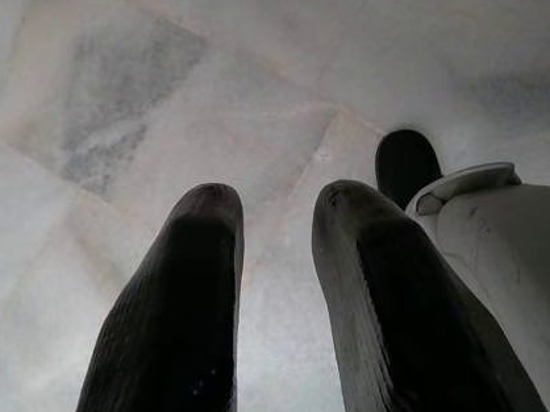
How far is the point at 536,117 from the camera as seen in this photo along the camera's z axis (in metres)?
0.633

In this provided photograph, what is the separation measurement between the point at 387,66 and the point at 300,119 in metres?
0.121

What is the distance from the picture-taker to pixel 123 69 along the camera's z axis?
2.295ft

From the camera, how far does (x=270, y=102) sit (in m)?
0.671

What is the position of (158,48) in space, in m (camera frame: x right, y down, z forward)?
(-0.152, -0.207, 0.687)

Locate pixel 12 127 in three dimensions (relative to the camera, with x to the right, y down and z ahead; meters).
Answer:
(-0.373, -0.112, 0.740)

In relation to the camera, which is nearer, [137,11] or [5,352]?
[137,11]

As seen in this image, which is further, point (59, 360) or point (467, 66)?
point (59, 360)

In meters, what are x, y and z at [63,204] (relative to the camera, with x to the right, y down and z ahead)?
(-0.295, -0.001, 0.739)

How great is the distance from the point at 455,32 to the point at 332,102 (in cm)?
16.3

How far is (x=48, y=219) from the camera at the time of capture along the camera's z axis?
2.448 feet

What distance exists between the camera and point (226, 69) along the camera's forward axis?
0.676 m

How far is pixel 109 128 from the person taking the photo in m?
0.713

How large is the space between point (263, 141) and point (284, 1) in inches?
6.88

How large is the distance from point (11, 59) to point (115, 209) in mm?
263

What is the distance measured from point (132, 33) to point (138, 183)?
200 millimetres

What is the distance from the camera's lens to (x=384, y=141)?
0.654 m

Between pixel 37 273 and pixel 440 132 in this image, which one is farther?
pixel 37 273

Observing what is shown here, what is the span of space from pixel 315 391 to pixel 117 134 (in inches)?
16.50

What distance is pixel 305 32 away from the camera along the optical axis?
25.76 inches

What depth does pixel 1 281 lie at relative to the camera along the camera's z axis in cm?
77.1
